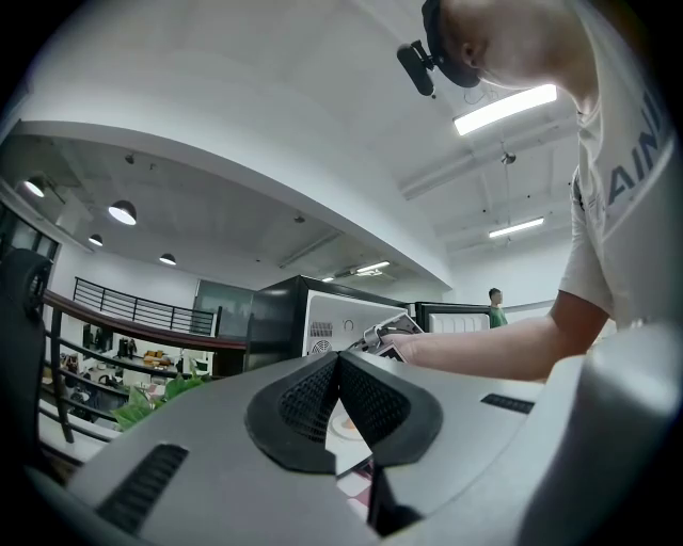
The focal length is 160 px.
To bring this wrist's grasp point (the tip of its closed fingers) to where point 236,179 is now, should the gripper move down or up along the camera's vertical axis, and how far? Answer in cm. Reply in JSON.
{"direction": "up", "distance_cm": 79.7}

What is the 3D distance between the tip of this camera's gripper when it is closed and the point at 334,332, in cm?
45.8

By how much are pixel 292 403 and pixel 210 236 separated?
463.5 cm

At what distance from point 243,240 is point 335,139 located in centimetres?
311.6

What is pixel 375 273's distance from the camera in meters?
5.01

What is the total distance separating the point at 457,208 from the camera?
276.1cm

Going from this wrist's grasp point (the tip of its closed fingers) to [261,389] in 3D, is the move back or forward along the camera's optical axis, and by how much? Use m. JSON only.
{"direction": "back", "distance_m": 0.052}

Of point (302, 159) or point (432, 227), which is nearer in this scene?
point (302, 159)

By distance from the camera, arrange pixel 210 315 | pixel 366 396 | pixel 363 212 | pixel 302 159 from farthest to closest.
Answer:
1. pixel 210 315
2. pixel 363 212
3. pixel 302 159
4. pixel 366 396

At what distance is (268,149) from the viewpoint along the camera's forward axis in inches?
43.03

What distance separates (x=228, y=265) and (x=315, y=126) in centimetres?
431.1

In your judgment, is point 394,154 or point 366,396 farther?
point 394,154

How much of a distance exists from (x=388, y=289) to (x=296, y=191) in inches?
180.61

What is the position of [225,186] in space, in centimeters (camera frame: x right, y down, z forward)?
(-177.1, -139.8, 207.8)

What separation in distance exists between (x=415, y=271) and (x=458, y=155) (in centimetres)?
210.5

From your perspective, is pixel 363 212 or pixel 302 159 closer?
pixel 302 159

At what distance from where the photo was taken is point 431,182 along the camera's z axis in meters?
2.30

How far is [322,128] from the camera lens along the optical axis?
156.7 cm

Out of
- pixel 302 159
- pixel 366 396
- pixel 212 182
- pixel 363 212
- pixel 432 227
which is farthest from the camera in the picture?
pixel 432 227

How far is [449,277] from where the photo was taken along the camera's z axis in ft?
12.48

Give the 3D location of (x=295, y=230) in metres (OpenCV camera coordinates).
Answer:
(-0.910, -0.928, 3.357)

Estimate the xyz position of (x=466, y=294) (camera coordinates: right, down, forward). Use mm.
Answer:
(3411, 557, 3566)

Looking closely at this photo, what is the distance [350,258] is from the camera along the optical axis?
185.16 inches

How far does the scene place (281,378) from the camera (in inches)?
2.72

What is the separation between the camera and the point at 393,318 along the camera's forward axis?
1.044 ft

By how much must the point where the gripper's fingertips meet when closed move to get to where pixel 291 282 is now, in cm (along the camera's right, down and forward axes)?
(-8.7, -3.9, 16.3)

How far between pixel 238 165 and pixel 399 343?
1401 millimetres
